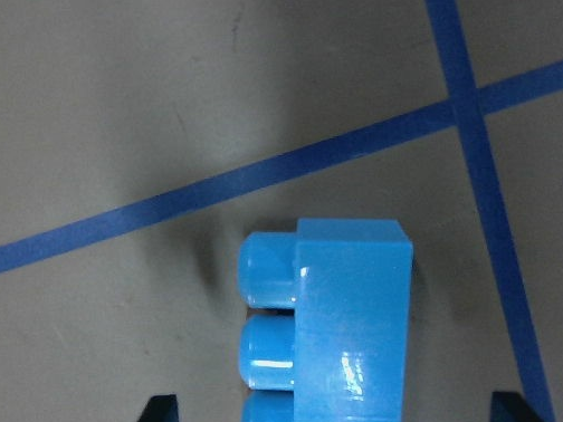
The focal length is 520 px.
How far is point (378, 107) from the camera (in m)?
0.185
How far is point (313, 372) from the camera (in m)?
0.179
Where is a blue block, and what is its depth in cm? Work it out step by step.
Pixel: (322, 366)
Edges: (240, 349), (404, 349)
Size in the image = 404 - 240 = 164 px
Actual size: about 5.8 cm
Depth = focal length * actual size / size in the image = 520 * 5.8 / 164 = 18.4 cm
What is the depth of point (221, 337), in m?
0.209
